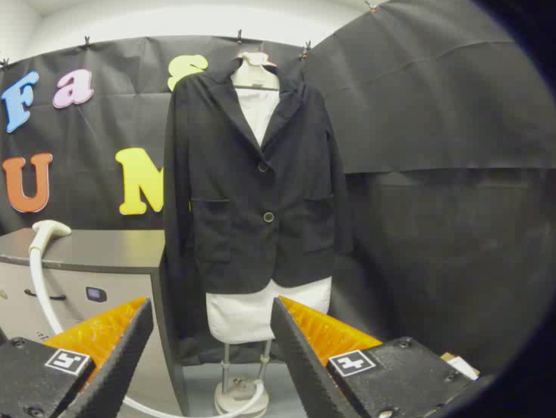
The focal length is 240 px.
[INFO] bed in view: false
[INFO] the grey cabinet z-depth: 33 centimeters
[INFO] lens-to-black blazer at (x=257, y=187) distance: 55 centimeters
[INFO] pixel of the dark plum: not visible
